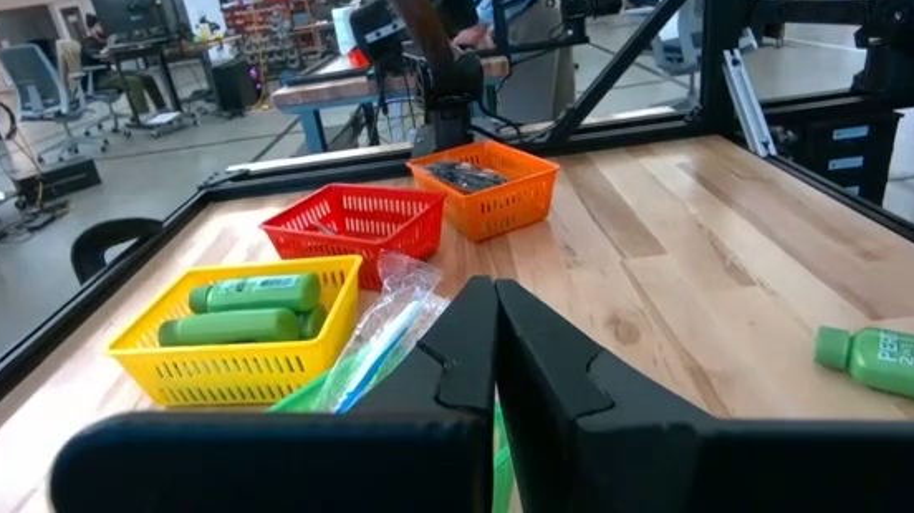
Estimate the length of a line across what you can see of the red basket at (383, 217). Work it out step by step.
True size ≈ 16.3 cm
Edge pixels: (263, 229), (438, 243)
Size in pixels = √((438 - 263)² + (243 - 229)²) = 176 px
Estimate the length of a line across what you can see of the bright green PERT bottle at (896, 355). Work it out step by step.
True size ≈ 3.2 cm
Edge pixels: (889, 392), (901, 333)
Size in pixels = √((901 - 889)² + (392 - 333)²) = 60 px
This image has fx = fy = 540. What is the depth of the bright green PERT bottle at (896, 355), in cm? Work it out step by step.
Depth = focal length · true size / size in pixels = 540 · 3.2 / 60 = 28.8 cm
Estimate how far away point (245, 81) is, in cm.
427.3
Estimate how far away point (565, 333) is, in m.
0.079
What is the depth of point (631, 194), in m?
0.587
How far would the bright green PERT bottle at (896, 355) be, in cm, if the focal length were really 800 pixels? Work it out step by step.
Depth = focal length · true size / size in pixels = 800 · 3.2 / 60 = 42.7 cm
